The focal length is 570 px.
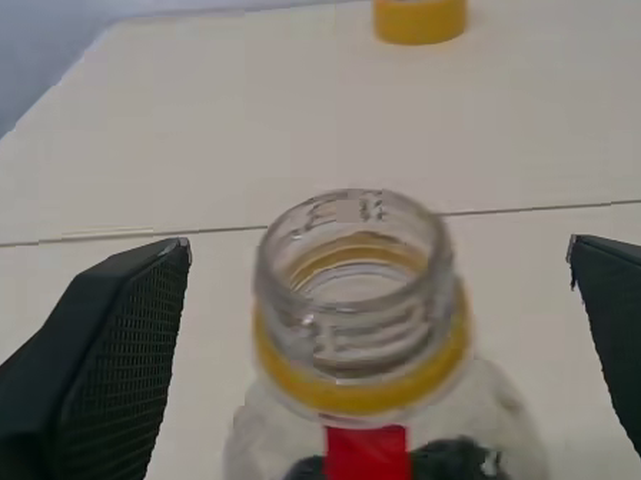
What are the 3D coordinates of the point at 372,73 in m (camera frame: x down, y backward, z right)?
(-0.136, -0.452, 0.042)

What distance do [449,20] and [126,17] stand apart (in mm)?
362

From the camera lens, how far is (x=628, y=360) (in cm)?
8.3

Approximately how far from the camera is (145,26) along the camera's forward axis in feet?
1.998

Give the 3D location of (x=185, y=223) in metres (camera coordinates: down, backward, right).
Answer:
(-0.010, -0.336, -0.080)

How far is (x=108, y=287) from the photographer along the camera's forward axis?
0.074 meters

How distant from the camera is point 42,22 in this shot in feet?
2.023

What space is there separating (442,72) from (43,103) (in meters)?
0.347

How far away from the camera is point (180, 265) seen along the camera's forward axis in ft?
0.327

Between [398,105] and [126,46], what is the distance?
32.3cm

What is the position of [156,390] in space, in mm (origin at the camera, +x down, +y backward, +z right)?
(22, -86, -24)

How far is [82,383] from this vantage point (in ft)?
0.206

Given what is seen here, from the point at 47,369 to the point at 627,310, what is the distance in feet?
0.256

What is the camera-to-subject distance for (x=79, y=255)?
33.1 centimetres

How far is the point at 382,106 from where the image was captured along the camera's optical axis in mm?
409

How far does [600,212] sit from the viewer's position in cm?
29.1
